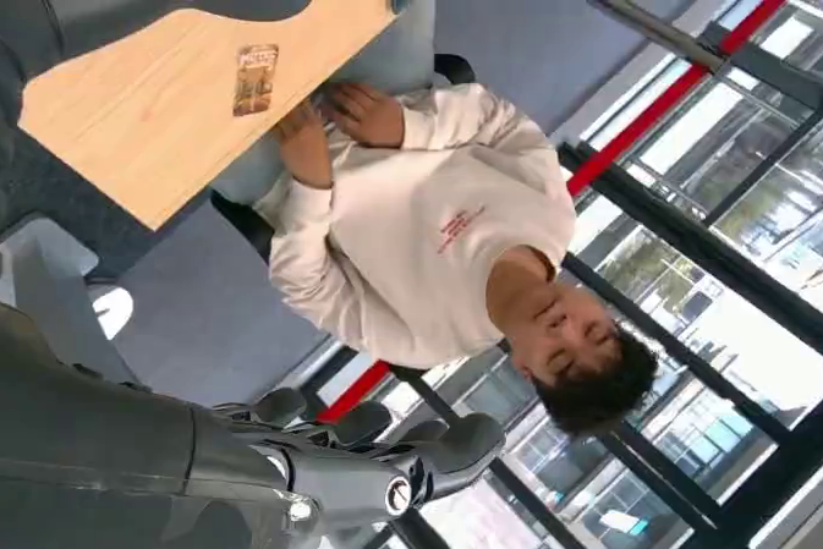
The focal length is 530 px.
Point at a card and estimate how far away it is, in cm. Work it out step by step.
Location: (257, 58)
Edge pixels: (252, 113), (259, 45)
Span in the image = √((259 - 252)² + (113 - 45)²) = 68 px
Real span ≈ 8.1 cm
Distance = focal length × real span / span in the image = 530 × 8.1 / 68 = 63.1 cm
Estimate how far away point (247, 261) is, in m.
2.185
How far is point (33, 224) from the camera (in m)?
1.349
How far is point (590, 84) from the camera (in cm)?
351.3
